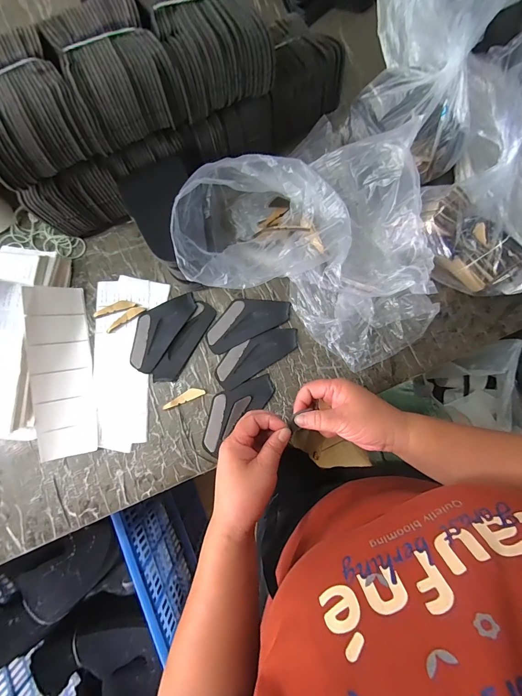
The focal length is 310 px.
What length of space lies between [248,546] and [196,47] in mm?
545

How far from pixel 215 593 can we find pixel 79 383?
0.347m

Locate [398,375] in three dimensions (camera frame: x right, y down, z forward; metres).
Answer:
(0.213, 0.042, 0.488)

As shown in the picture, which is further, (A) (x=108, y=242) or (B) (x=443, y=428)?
(A) (x=108, y=242)

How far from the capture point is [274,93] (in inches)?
17.51

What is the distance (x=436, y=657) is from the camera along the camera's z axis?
0.565 ft

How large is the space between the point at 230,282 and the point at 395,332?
27.0cm

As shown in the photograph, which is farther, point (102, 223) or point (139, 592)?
point (139, 592)

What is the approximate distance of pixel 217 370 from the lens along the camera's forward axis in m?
0.489

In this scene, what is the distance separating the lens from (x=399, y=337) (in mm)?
488

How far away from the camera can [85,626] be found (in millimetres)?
749

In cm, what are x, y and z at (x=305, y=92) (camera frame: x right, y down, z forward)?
(6.6, -37.9, 46.7)

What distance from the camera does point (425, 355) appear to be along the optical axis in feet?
1.618

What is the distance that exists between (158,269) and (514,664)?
1.777 feet

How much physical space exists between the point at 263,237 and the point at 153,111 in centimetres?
20.2

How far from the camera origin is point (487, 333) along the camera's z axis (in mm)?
500

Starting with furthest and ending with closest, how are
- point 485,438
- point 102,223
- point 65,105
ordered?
point 102,223 > point 65,105 > point 485,438

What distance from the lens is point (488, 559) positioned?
19.9 cm

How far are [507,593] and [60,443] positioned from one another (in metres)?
0.518

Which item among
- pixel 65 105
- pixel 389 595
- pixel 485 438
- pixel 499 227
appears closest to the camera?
pixel 389 595

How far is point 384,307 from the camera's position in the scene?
1.546 feet

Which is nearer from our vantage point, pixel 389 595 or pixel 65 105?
pixel 389 595

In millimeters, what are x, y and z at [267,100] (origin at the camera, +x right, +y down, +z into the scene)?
(9, -349, 444)
